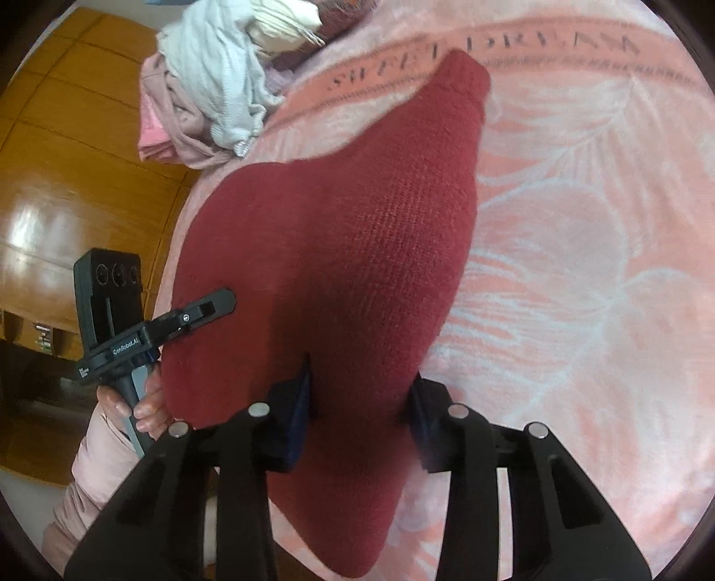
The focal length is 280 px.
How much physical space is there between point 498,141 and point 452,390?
169mm

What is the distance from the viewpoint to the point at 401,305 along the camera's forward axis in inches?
4.13

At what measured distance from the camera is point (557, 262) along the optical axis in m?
0.12

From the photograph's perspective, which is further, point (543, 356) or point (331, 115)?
point (331, 115)

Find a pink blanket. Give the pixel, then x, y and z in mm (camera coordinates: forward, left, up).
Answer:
[581, 268], at (111, -120, 13)

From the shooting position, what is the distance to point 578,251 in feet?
0.37

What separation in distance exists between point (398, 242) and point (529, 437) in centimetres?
8.7

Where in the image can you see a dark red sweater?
(358, 250)

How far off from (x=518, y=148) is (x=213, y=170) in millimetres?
693

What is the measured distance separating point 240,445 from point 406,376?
68 mm

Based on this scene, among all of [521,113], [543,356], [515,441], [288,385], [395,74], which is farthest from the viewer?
[395,74]

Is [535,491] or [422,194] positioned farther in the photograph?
[422,194]

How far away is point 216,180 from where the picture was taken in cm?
54.0

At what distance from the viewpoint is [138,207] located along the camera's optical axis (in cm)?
125.3

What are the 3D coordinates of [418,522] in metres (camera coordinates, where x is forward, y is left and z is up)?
(0.129, -0.039, -0.150)

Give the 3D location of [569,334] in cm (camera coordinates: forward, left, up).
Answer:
(11.0, -10.9, -2.2)

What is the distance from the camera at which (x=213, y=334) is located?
195mm

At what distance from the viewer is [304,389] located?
0.10 metres

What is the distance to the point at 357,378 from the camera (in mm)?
106
